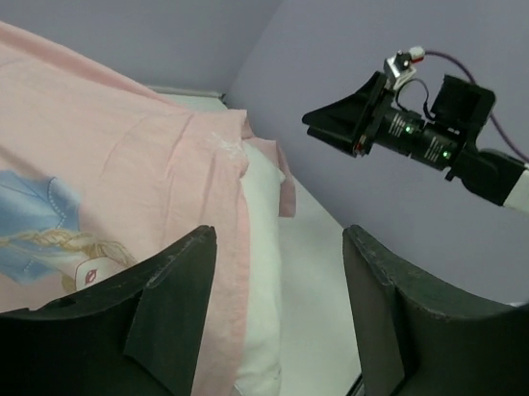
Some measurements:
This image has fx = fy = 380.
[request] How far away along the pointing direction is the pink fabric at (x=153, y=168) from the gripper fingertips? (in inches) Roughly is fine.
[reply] About 5 inches.
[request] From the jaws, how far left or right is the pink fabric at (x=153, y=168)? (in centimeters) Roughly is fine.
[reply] Left by 11 centimeters.
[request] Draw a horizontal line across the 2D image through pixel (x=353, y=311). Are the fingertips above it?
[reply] Yes.
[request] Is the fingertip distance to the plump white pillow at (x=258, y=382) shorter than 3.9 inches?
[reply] No.
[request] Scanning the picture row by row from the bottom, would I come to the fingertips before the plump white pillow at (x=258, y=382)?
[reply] No.
